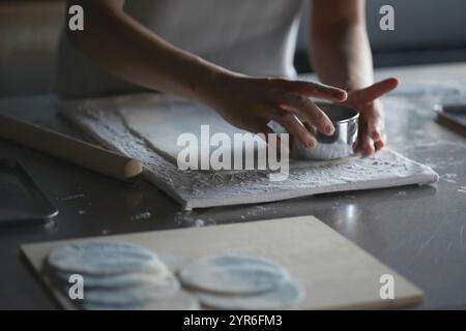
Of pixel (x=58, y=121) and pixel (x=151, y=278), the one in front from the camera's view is pixel (x=151, y=278).
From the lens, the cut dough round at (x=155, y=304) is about 1.24 m away.
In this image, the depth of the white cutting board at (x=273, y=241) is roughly 1.38 m.
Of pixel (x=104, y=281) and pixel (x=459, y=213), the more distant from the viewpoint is pixel (x=459, y=213).
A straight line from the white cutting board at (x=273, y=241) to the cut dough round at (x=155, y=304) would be 0.18 m long.
